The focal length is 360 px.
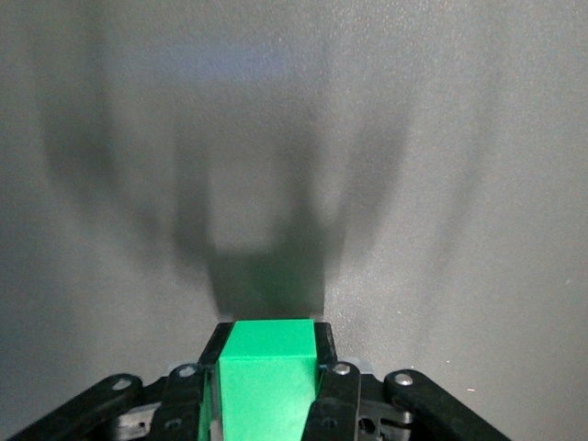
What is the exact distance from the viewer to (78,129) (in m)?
0.139

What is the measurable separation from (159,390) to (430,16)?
15.8 cm

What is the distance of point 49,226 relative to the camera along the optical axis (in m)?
0.154

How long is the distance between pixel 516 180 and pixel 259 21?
0.120 meters

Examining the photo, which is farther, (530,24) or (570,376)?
(570,376)

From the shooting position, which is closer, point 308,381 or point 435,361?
point 308,381

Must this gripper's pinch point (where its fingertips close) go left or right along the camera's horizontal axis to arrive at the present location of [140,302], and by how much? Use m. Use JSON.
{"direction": "left", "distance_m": 0.064}

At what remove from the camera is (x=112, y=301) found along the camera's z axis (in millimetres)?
168

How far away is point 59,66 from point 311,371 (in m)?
0.145

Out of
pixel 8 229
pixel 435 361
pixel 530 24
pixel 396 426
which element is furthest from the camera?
pixel 435 361

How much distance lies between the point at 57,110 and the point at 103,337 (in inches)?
4.25

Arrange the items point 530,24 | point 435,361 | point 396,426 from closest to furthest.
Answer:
point 396,426 < point 530,24 < point 435,361

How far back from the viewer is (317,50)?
0.129m

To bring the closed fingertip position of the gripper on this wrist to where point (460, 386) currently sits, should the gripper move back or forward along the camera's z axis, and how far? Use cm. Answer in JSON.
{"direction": "forward", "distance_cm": 2.4}

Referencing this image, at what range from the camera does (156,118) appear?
0.138 meters

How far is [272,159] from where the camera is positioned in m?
0.144

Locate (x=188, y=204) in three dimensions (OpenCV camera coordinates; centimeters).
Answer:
(-4.6, -0.9, 15.1)

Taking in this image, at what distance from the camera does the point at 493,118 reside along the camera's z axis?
138 millimetres

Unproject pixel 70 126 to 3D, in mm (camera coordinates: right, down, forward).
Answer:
(-89, -39, 139)

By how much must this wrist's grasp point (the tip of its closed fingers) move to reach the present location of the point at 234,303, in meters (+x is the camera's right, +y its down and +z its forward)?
(-0.019, -0.024, 0.006)

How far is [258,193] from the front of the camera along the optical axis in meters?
0.149

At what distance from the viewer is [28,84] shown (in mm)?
132

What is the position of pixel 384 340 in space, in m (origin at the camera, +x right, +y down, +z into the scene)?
(0.044, 0.058, 0.177)

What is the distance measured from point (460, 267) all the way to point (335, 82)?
99mm

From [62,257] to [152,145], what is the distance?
0.228 ft

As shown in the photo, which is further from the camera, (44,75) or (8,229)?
(8,229)

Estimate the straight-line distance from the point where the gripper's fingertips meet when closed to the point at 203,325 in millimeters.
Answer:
39
